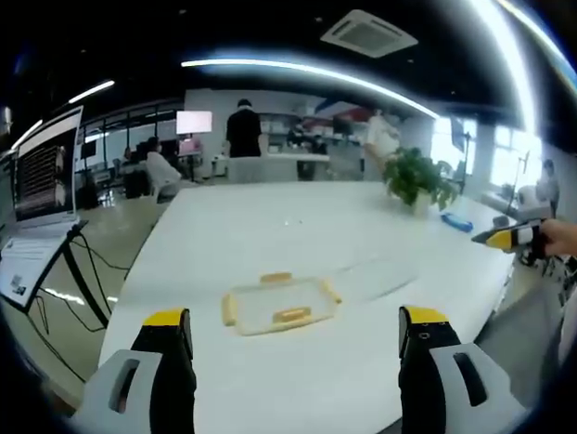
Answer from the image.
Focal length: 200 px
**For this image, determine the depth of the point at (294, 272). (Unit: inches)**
approximately 16.1 inches

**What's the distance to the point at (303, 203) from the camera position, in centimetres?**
approximately 85.9 centimetres

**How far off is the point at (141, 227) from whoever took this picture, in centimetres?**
approximately 222.4 centimetres

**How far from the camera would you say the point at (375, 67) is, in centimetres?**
approximately 312.7 centimetres

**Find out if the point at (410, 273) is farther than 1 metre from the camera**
no

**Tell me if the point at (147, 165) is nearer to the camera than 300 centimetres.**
yes

